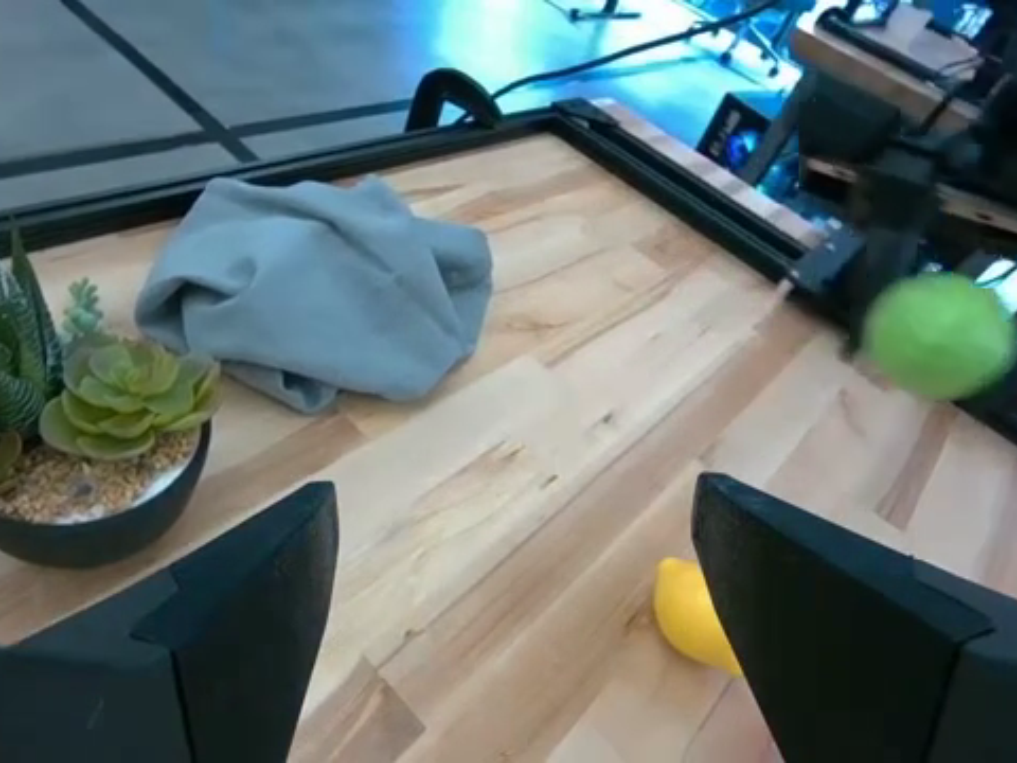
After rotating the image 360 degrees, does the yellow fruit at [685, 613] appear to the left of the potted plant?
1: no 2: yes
1
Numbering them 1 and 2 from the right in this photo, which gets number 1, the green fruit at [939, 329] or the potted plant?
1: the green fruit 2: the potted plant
1
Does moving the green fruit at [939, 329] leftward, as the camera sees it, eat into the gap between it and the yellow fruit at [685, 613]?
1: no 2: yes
2
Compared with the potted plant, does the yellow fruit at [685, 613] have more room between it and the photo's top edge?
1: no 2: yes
2
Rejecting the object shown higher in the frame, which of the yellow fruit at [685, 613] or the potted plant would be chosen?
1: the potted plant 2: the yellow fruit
2
